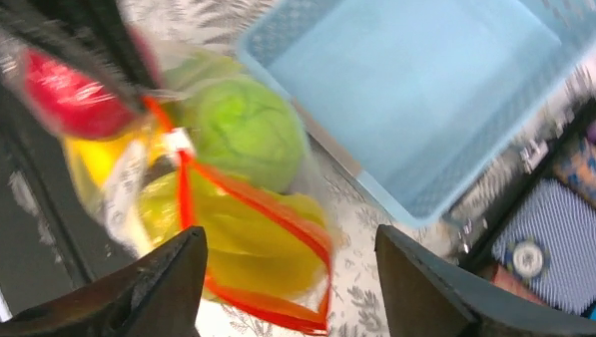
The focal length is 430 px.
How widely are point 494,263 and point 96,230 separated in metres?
0.36

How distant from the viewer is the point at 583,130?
399mm

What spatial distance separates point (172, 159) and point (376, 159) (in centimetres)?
26.4

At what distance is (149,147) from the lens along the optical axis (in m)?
0.21

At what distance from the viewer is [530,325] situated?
6.2cm

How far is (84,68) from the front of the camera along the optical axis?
0.634 ft

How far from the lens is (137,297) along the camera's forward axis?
8.4cm

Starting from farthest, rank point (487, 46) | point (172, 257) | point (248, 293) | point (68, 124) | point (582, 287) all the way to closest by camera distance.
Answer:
point (487, 46)
point (582, 287)
point (68, 124)
point (248, 293)
point (172, 257)

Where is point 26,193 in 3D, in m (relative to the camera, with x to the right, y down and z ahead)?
(-0.251, 0.024, 0.392)

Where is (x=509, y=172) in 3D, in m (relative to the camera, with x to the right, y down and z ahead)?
(0.207, 0.005, 0.425)

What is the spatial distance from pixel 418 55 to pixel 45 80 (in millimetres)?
344

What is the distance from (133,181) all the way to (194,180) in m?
0.06

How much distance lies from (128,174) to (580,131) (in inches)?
15.40

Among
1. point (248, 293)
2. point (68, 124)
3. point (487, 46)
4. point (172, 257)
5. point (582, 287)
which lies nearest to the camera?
point (172, 257)

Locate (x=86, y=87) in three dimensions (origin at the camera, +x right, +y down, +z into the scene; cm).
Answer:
(-11.0, -4.2, 22.3)

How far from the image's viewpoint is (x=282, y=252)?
181mm

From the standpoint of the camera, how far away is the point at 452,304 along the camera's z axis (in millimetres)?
77

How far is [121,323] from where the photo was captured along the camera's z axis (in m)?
0.08

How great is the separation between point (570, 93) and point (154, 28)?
43.0 cm

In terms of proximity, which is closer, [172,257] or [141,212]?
[172,257]

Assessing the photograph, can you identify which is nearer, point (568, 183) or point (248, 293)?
point (248, 293)

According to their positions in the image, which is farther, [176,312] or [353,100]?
[353,100]

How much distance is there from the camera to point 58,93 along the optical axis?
0.22 m
